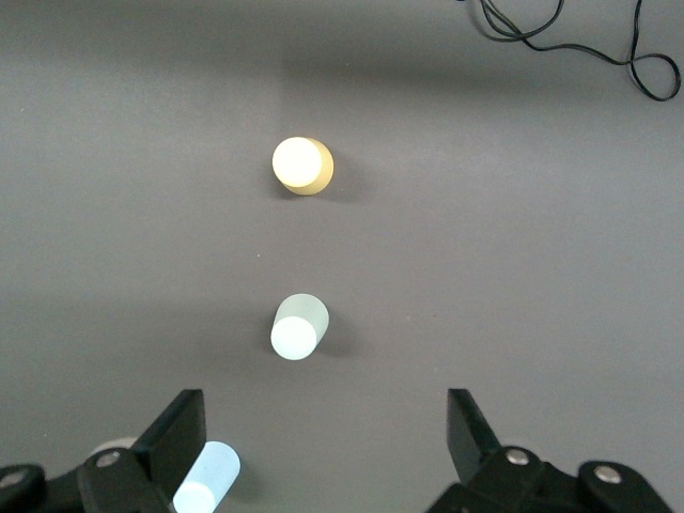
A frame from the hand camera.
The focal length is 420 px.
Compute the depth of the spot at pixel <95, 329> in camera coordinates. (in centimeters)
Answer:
60.4 centimeters
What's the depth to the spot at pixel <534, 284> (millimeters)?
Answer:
577 millimeters
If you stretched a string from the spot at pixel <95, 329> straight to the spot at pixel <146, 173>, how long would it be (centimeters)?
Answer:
24.4 centimeters
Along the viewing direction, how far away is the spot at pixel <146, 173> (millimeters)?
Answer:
571 millimeters
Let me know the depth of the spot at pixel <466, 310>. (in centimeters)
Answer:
58.5 centimeters
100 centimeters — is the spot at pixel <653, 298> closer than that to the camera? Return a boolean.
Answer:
true
